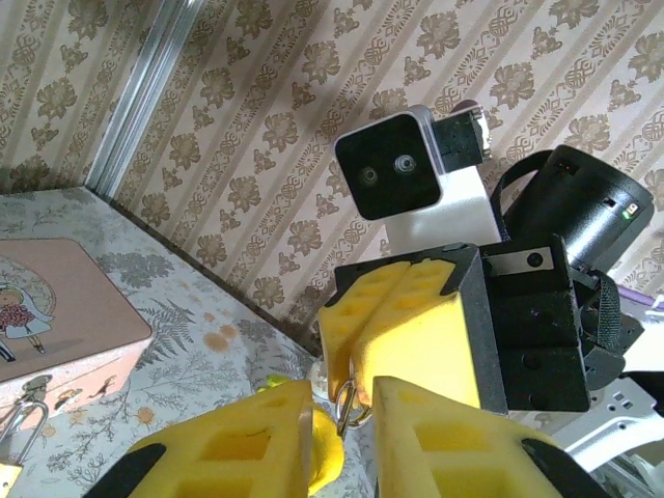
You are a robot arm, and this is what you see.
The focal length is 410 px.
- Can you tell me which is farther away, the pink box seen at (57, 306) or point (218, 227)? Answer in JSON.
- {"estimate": "point (218, 227)"}
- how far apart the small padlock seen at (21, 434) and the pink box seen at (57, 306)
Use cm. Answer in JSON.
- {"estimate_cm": 11.6}
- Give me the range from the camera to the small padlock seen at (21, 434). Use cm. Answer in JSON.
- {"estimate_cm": 36.4}
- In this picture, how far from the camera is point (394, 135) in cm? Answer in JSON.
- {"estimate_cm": 17.3}
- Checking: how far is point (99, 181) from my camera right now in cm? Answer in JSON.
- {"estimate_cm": 79.4}
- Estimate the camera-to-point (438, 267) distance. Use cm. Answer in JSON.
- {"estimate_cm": 14.7}
